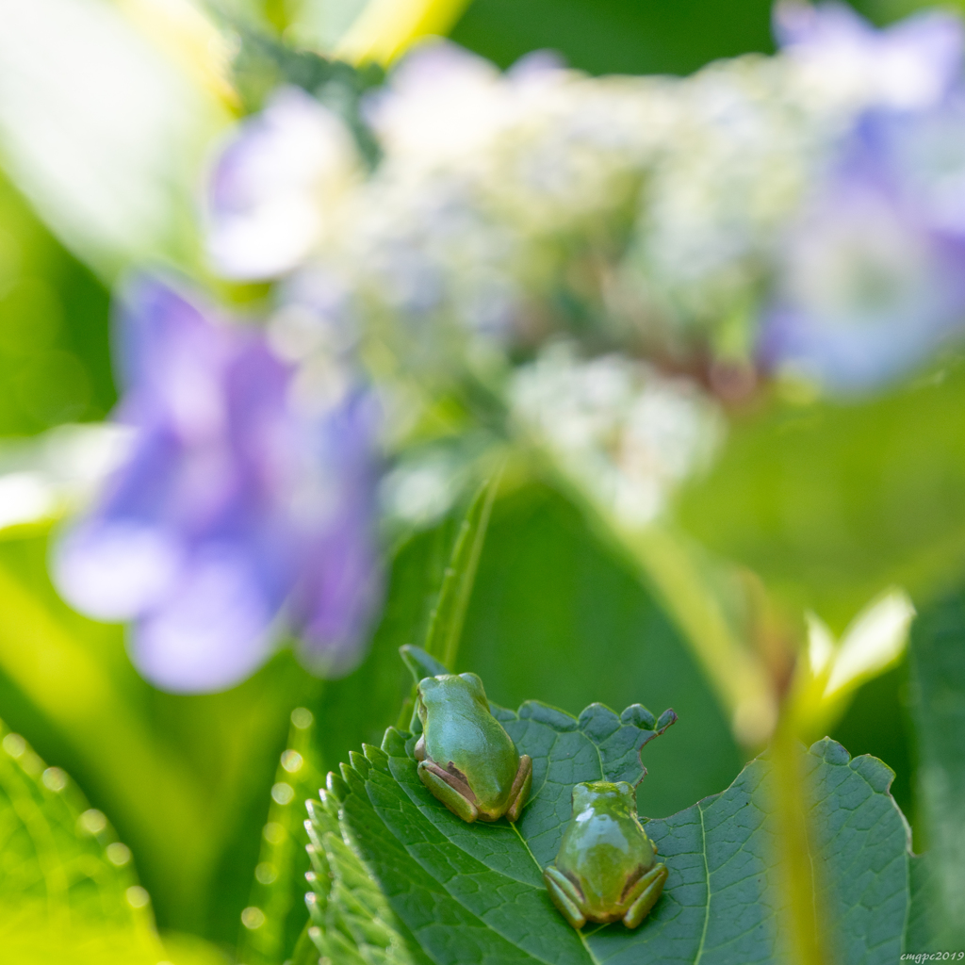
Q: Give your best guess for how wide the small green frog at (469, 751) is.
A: Something like 17 mm.
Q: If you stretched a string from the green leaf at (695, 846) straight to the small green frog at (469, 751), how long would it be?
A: Around 46 mm, point to point.
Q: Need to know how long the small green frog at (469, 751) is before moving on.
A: I'd say 30 mm.
